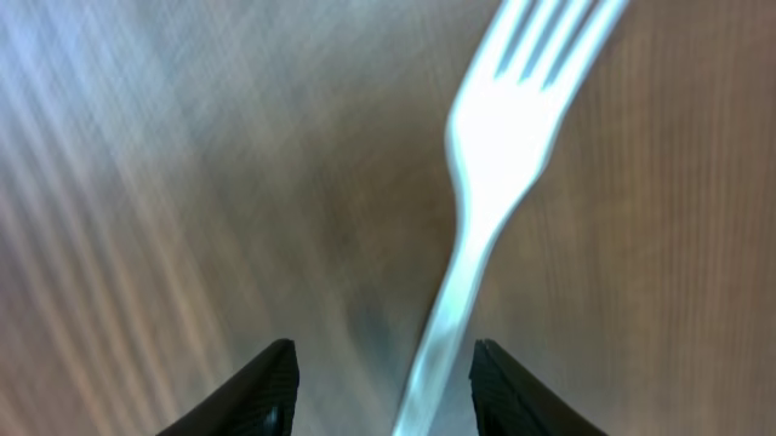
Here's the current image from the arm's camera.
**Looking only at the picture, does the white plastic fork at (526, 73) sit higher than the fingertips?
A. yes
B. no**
A. yes

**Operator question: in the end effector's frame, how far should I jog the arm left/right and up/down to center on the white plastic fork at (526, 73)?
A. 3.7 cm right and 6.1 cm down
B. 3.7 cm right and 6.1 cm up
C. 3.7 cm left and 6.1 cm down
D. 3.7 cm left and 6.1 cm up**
B. 3.7 cm right and 6.1 cm up

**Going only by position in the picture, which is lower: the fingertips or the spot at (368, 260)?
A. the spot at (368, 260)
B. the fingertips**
B. the fingertips

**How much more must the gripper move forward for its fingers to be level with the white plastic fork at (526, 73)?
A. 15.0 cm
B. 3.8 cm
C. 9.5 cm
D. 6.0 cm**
B. 3.8 cm

